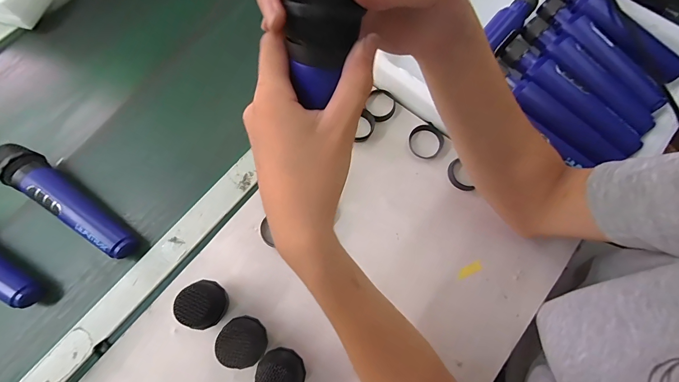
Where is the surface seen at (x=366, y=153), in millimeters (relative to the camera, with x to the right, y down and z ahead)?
(35, -48, 429)

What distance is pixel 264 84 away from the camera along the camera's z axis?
191mm

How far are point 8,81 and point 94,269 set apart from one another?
0.326 m

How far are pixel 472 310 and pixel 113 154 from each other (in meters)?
0.541

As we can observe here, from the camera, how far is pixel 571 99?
393 millimetres

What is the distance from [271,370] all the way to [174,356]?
123mm

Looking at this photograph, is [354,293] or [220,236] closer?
[354,293]

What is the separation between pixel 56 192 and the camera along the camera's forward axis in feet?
1.287

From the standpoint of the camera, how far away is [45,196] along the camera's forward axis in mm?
386

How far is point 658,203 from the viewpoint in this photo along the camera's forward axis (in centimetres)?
25.0

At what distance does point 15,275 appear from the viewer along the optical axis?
0.380m

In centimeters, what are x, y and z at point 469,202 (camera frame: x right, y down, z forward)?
(16.2, 1.5, 41.1)

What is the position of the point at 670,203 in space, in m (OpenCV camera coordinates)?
(0.243, 0.009, 0.243)

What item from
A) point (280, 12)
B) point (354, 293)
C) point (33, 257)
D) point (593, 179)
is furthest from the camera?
point (33, 257)

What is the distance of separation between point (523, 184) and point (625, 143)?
18.5 cm

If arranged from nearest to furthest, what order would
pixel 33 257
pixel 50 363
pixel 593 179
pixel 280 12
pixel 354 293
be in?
1. pixel 280 12
2. pixel 354 293
3. pixel 593 179
4. pixel 50 363
5. pixel 33 257

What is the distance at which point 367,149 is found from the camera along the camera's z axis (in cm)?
43.2

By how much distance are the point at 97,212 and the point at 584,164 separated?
56.7 centimetres

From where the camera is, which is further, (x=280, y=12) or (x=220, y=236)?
(x=220, y=236)

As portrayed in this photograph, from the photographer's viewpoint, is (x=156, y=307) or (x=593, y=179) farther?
(x=156, y=307)

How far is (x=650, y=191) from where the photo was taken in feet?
0.835

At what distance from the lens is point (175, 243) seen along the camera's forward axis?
40.1cm

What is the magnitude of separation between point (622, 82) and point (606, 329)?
29.7 cm
